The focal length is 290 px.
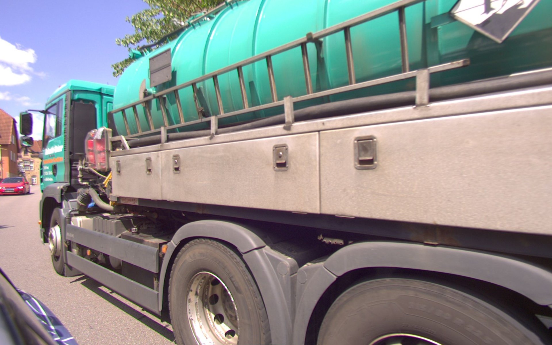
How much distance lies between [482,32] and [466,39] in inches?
4.7

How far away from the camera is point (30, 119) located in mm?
4674

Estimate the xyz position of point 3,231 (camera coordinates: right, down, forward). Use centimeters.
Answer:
(-760, 165, 813)

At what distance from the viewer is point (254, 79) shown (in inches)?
73.2

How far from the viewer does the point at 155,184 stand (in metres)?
2.43

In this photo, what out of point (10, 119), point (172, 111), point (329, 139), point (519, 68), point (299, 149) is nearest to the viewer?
point (519, 68)

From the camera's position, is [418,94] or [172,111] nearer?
[418,94]

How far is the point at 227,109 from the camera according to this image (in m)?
2.07

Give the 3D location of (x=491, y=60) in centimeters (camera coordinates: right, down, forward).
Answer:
(96, -47, 125)

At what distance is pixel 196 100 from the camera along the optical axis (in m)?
2.55

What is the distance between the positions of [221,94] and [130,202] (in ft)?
7.25

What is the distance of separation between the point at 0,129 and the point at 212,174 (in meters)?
56.0

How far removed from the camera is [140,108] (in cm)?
321

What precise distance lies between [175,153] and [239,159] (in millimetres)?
657

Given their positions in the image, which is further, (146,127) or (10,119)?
(10,119)

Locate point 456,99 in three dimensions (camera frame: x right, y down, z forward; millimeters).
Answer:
(681, -259, 1058)

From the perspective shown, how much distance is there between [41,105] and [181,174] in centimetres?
450

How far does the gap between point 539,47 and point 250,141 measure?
1283 millimetres

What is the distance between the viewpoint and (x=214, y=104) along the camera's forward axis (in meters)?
2.47

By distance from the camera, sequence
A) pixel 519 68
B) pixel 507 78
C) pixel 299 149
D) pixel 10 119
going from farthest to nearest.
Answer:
pixel 10 119
pixel 299 149
pixel 519 68
pixel 507 78

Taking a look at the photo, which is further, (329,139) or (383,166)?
(329,139)

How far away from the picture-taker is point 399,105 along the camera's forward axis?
1.06 metres

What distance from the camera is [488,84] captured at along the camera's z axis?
1.08 metres
